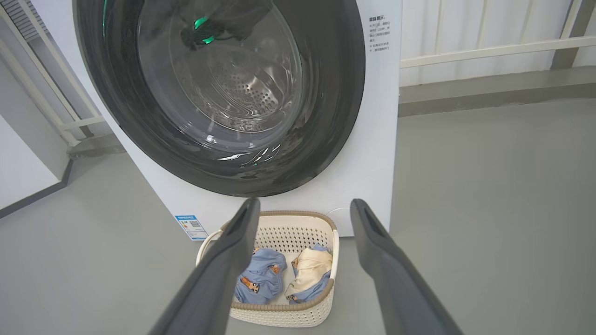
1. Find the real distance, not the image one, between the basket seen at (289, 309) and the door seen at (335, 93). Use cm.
It comes to 34 cm.
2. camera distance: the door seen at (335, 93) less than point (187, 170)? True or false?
true
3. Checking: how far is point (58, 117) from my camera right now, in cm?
The depth is 143 cm.
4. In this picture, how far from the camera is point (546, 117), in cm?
I'd estimate 88 cm.
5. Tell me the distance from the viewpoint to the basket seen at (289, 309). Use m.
Roughly 0.36 m.
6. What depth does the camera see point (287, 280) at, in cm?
53 cm from the camera.
